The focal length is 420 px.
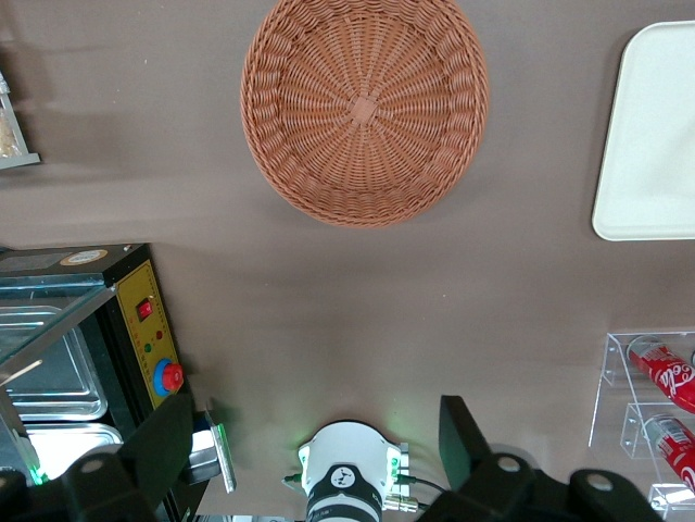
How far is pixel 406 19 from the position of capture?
1.626 ft

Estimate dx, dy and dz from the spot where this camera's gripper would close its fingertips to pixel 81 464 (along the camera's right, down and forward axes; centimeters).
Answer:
(-5.5, -0.3, -6.0)

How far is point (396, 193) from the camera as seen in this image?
0.566 meters

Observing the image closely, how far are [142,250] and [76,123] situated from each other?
0.635 ft

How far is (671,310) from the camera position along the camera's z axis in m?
0.626

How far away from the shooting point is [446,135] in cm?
53.9

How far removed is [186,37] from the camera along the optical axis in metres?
0.530

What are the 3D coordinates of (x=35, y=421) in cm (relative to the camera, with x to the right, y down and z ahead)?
(-49.2, 24.1, 65.4)

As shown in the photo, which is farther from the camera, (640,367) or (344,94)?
(640,367)

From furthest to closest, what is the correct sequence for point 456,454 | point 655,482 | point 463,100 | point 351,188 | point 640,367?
point 655,482
point 640,367
point 351,188
point 463,100
point 456,454

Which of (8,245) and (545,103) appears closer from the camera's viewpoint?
(545,103)

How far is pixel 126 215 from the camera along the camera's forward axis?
2.053 ft

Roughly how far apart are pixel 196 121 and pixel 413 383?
20.53 inches

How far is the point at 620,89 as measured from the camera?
1.696ft

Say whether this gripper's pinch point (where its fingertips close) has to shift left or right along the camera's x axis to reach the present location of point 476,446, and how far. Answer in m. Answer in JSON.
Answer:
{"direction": "right", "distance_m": 0.046}

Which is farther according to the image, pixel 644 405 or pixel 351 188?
pixel 644 405

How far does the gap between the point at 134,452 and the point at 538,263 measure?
0.602 m

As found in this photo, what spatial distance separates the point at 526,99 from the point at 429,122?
0.124 meters

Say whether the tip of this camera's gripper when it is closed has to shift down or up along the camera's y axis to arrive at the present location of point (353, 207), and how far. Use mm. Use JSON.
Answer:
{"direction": "up", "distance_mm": 132}

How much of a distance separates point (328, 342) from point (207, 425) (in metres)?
0.260

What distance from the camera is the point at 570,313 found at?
2.096 feet

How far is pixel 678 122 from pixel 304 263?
525mm

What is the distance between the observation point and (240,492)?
0.838 meters

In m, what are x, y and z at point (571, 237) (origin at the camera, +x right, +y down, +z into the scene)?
(0.314, -0.041, 0.594)

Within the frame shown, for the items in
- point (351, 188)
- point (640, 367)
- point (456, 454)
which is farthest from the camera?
point (640, 367)

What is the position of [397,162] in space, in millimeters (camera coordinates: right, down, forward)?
(63, -139, 563)

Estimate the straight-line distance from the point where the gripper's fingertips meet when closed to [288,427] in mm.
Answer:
654
